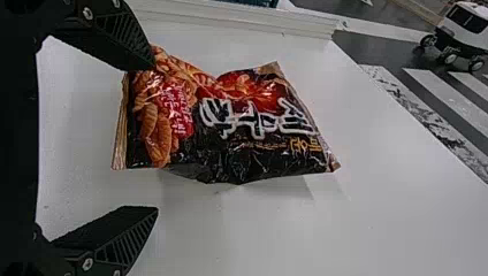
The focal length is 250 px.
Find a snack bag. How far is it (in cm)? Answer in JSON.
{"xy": [225, 129], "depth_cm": 23.0}
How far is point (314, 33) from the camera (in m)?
0.567
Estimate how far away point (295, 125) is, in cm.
24.5
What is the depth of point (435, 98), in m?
2.533
